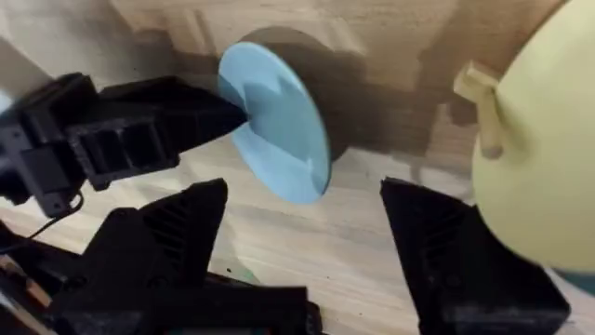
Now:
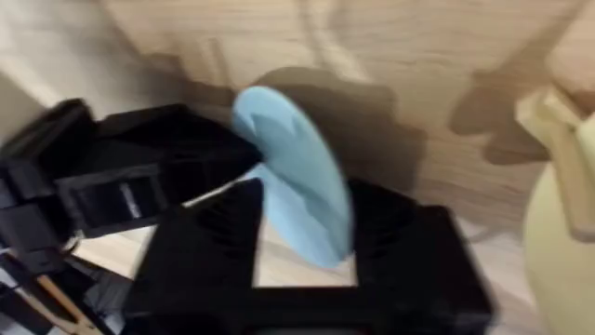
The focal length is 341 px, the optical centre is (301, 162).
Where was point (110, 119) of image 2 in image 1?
[107, 90]
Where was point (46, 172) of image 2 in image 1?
[58, 120]
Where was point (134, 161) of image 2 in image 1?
[131, 111]
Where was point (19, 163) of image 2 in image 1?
[35, 112]
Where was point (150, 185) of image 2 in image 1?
[149, 133]
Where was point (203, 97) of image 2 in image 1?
[190, 67]
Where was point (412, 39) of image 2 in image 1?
out of view
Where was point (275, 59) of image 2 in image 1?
[251, 24]
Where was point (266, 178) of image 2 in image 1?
[249, 136]
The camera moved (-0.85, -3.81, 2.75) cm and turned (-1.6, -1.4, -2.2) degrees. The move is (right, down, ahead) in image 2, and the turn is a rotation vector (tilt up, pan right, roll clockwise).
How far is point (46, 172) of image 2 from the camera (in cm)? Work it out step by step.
Same point in image 1: (58, 120)
Lens distortion: small
Without the rotation = (58, 120) rotated by (1.6, 1.4, 2.2) degrees = (71, 102)
Parallax in y = 102 - 172 = -70 px
Pixels from centre = 102 - 162 = -60 px
Depth = (focal length * move down - pixels from centre * move ahead) / parallax = (341 * (-3.81) - (-60) * 2.75) / (-70) = (-1299.21 - (-165)) / (-70) = -1134.21 / (-70) = 16.2 cm
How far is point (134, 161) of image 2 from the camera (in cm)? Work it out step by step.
Same point in image 1: (131, 111)
Lens distortion: small
Without the rotation = (131, 111) rotated by (1.6, 1.4, 2.2) degrees = (143, 96)
Parallax in y = 96 - 161 = -65 px
Pixels from centre = 96 - 162 = -66 px
Depth = (focal length * move down - pixels from centre * move ahead) / parallax = (341 * (-3.81) - (-66) * 2.75) / (-65) = (-1299.21 - (-181.5)) / (-65) = -1117.71 / (-65) = 17.2 cm
